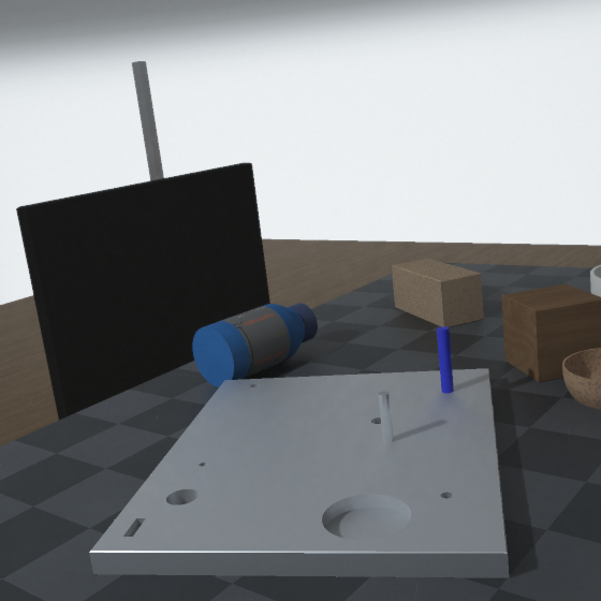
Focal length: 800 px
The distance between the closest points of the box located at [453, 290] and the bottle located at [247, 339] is 102 millimetres.
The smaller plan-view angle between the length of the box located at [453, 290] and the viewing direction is 19 deg.
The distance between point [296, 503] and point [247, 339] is 206 millimetres.
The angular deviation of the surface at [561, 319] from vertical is 0 deg.
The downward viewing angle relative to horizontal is 14 deg.
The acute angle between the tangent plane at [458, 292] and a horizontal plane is 90 deg.
